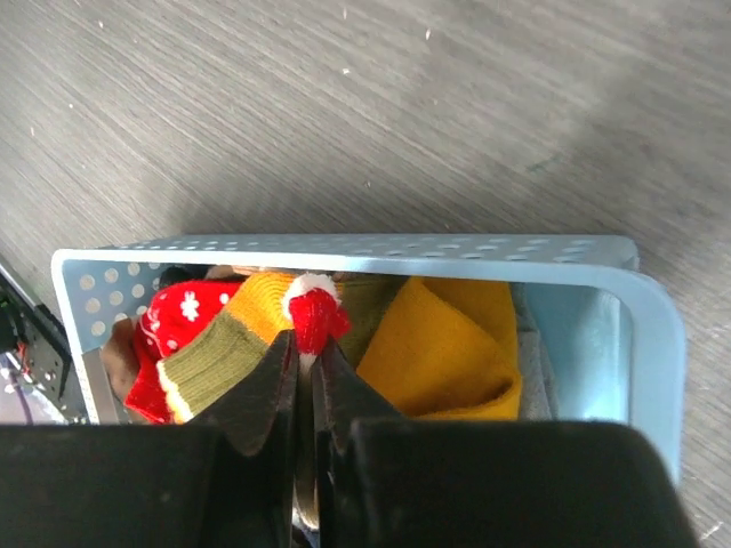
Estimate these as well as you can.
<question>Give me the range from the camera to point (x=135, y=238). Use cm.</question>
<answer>I'd estimate 35.6 centimetres.</answer>
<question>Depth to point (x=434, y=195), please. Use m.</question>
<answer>Approximately 0.232 metres.</answer>
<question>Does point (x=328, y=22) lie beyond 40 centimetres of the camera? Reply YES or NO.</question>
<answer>NO</answer>
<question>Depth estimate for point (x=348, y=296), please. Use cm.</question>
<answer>18.7 centimetres.</answer>
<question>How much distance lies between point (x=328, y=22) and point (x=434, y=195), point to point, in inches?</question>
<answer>Somewhere around 3.8 inches.</answer>
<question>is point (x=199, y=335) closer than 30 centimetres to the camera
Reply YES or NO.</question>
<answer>YES</answer>
